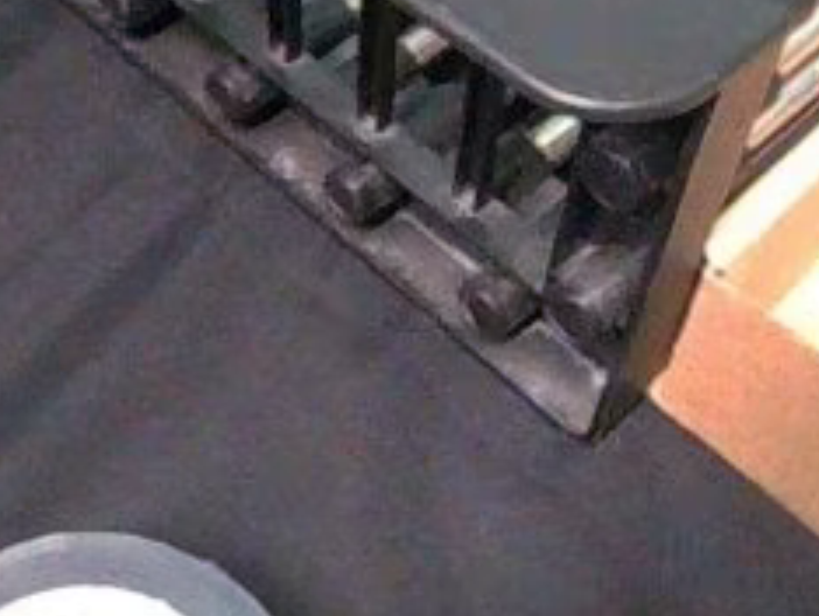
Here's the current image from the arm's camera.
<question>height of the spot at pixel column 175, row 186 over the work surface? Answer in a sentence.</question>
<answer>Its height is 0.0 centimetres.</answer>
